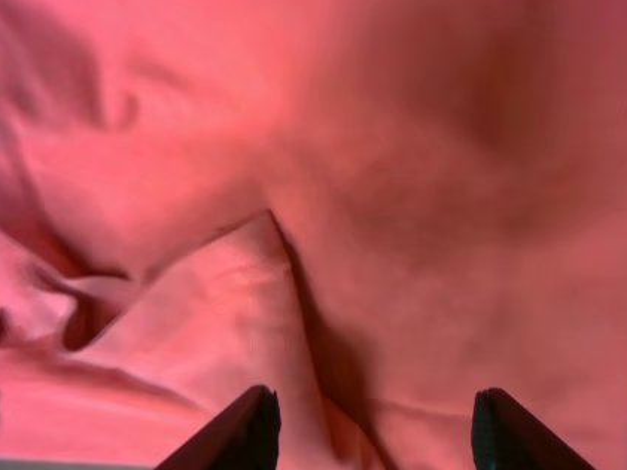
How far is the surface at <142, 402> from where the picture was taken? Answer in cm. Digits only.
20.8
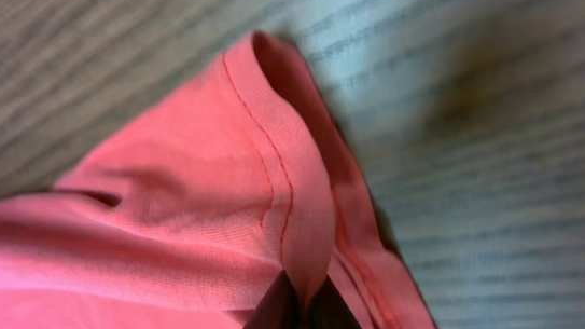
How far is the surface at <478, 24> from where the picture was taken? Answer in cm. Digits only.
9.4
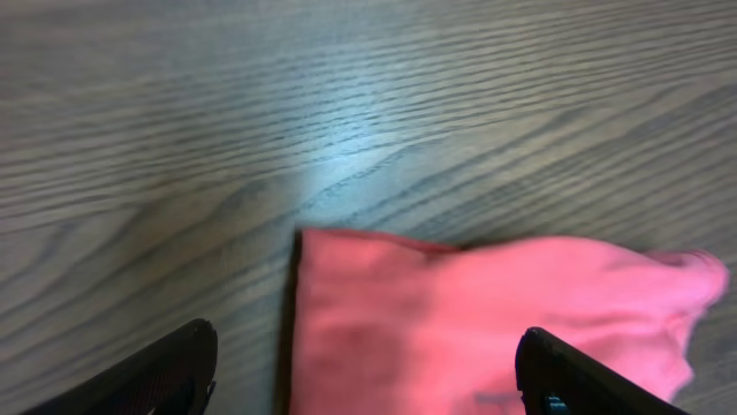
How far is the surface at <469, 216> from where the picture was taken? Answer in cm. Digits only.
20.8
